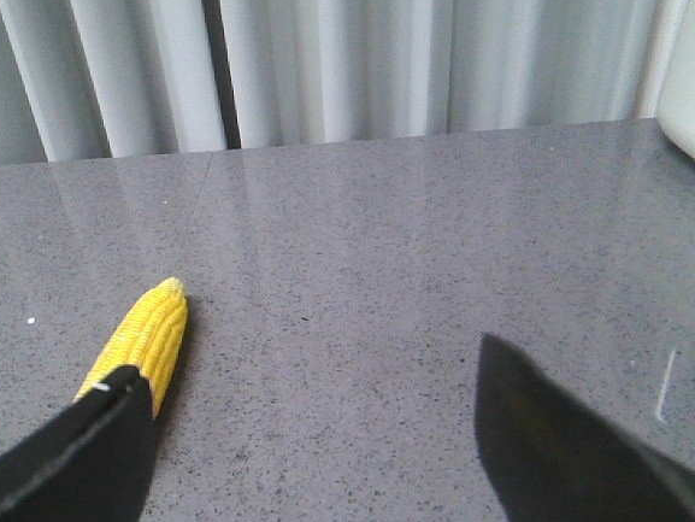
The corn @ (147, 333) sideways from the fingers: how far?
Left by 0.11m.
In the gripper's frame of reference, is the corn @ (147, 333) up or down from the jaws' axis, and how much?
Down by 0.13m.
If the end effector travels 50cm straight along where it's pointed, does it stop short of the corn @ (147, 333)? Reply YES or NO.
NO.
